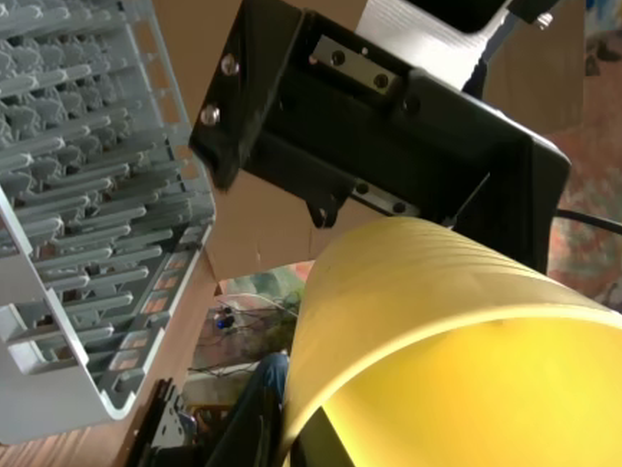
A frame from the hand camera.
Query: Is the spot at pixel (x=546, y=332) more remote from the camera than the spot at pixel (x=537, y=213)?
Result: no
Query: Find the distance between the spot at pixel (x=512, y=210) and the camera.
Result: 6.8 inches
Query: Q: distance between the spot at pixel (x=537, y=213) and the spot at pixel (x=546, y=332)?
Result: 2.3 inches
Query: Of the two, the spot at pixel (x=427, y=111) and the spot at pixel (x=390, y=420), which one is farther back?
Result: the spot at pixel (x=427, y=111)
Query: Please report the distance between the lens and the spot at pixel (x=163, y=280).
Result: 22.4 inches
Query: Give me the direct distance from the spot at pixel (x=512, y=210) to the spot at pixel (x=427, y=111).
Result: 1.9 inches
